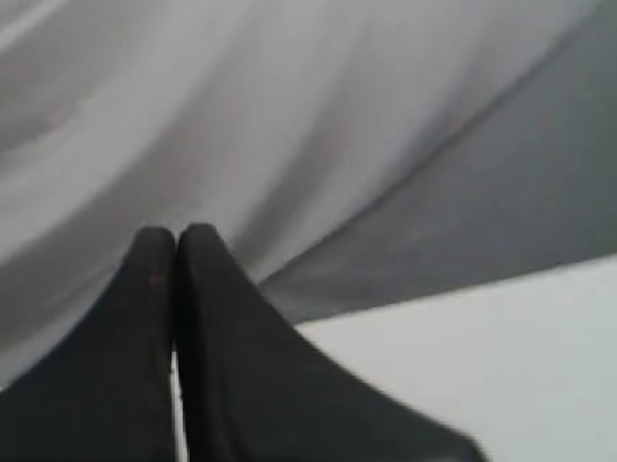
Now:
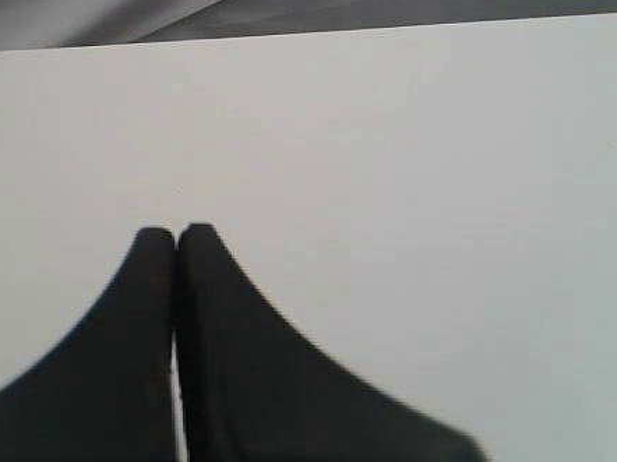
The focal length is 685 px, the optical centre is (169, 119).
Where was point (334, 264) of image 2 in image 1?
out of view
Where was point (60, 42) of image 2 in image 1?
hidden
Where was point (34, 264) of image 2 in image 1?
out of view
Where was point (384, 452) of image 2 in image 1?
on the gripper
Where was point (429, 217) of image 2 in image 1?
out of view
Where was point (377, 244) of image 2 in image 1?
out of view
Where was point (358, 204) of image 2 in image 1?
out of view
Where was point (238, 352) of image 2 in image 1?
on the gripper
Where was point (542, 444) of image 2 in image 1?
out of view
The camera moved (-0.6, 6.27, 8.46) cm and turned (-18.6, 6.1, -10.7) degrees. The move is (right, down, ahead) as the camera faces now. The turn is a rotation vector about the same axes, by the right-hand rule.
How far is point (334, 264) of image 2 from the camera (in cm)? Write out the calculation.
Same point in image 1: out of view, so can't triangulate
Depth ≈ 40.0 cm
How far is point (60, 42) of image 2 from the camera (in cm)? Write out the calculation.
Same point in image 1: hidden, so can't triangulate
Depth ≈ 122.0 cm
